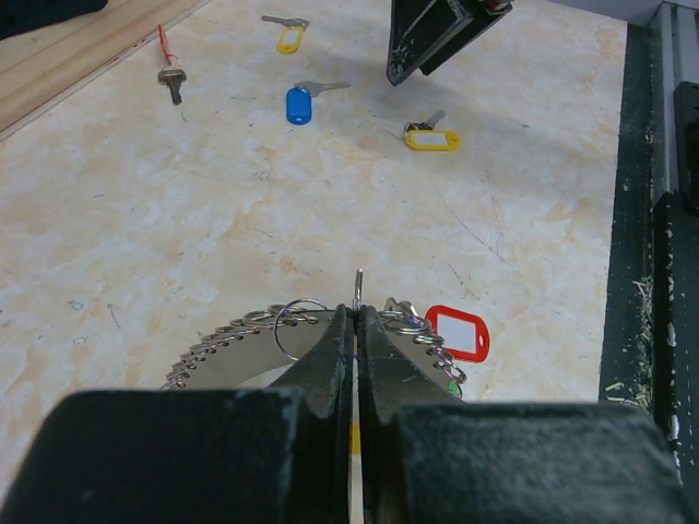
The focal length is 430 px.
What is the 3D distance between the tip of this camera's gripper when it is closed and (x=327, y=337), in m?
0.037

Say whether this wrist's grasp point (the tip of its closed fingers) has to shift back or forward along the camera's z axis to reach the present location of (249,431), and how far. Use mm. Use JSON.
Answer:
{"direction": "back", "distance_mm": 117}

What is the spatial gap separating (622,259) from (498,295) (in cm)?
12.3

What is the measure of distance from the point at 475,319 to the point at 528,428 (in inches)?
9.83

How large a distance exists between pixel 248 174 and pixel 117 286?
12.5 cm

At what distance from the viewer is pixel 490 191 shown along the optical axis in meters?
0.341

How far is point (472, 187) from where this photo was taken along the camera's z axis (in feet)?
1.122

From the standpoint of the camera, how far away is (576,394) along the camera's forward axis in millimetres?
251

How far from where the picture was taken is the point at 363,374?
0.296ft

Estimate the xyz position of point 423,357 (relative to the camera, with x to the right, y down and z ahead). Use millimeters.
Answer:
(27, 37, 168)

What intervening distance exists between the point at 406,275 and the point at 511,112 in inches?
8.74

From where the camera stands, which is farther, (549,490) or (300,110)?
(300,110)

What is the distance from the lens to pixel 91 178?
31.6 centimetres

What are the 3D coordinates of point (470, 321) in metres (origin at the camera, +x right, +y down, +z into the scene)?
(0.073, 0.037, 0.271)

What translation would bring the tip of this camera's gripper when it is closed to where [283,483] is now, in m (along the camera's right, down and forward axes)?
(-0.006, -0.003, -0.117)

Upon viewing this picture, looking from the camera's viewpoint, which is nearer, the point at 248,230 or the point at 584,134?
the point at 248,230

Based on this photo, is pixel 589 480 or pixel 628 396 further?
pixel 628 396

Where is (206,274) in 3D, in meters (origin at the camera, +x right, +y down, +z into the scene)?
(-0.096, 0.008, 0.277)

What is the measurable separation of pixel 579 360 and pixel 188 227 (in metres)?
0.272

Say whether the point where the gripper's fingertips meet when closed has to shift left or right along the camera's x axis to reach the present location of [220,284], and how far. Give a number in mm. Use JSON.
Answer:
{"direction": "left", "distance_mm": 88}

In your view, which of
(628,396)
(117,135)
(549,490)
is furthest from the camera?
(117,135)

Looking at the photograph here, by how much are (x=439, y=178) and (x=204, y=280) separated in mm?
196

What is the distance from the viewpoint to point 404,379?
0.283 ft

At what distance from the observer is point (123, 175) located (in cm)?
32.0

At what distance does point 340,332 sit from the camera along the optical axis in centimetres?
11.7

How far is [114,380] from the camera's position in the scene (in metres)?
0.234

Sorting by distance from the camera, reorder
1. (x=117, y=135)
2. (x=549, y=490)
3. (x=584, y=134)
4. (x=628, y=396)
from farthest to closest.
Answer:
(x=584, y=134), (x=117, y=135), (x=628, y=396), (x=549, y=490)
